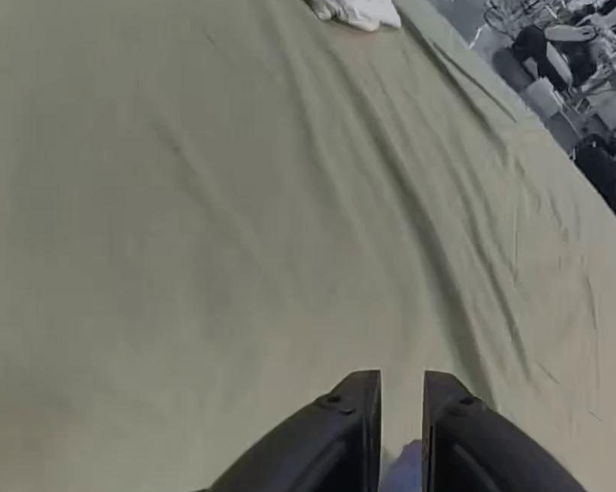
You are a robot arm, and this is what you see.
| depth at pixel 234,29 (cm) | 38.3 |
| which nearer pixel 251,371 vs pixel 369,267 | pixel 251,371 |
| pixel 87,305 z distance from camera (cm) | 21.1 |
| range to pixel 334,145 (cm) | 38.7 |
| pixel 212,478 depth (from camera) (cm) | 20.4 |
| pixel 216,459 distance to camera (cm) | 21.0 |
